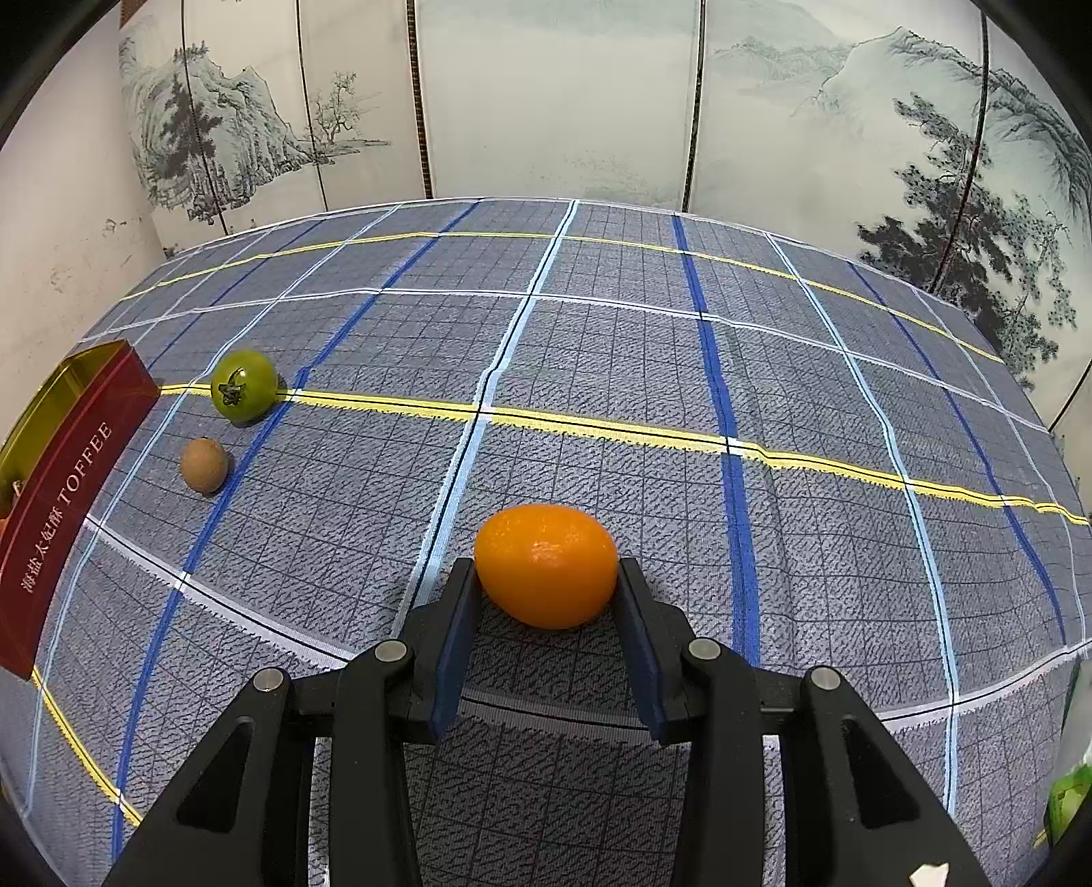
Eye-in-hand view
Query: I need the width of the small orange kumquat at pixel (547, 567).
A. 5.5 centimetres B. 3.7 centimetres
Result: B
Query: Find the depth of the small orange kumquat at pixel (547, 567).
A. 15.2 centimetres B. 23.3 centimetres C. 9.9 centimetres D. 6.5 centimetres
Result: C
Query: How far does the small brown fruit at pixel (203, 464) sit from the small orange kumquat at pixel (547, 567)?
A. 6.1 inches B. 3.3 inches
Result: A
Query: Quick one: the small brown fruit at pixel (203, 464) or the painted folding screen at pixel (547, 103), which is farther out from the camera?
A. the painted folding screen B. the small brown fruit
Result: A
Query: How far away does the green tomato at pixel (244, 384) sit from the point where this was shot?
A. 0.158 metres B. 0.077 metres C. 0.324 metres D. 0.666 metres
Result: A
